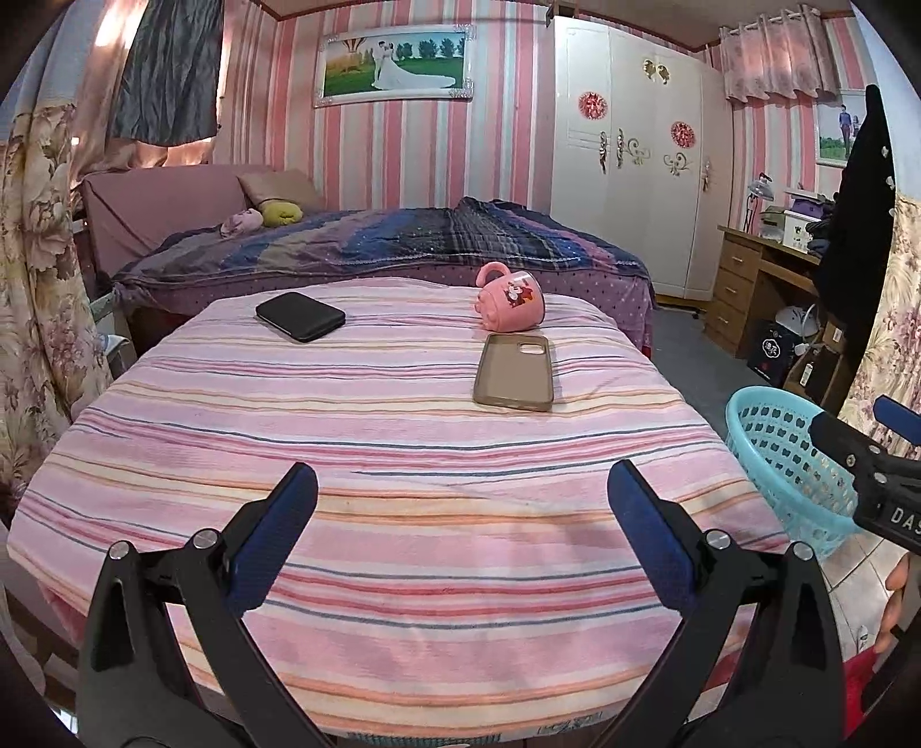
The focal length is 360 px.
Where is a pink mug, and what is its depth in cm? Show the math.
Position in the image: (510, 302)
Opposite edges: (478, 297), (543, 297)
Span in pixels = 543 − 478 = 65 px
Real span ≈ 8.4 cm
Distance = focal length × real span ÷ span in pixels = 360 × 8.4 ÷ 65 = 46.5 cm
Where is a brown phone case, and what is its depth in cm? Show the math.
Position in the image: (513, 377)
Opposite edges: (478, 367), (551, 374)
Span in pixels = √((551 − 478)² + (374 − 367)²) = 73 px
Real span ≈ 7.9 cm
Distance = focal length × real span ÷ span in pixels = 360 × 7.9 ÷ 73 = 39.0 cm
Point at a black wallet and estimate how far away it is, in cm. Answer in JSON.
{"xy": [299, 315], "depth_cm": 46.8}
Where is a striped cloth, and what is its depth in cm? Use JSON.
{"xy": [461, 588], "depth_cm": 16.5}
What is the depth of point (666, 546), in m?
0.067
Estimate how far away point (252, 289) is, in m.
0.993
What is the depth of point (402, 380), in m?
0.356
